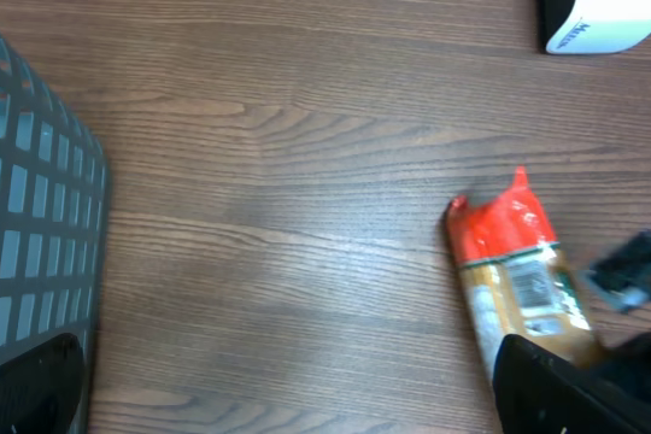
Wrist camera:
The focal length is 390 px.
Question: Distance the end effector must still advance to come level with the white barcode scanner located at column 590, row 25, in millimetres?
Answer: 324

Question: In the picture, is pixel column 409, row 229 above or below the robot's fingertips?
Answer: above

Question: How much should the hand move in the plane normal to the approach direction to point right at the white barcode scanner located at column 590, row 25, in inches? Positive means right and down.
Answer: 11.0, -2.9

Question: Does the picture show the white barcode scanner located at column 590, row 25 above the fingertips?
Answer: yes

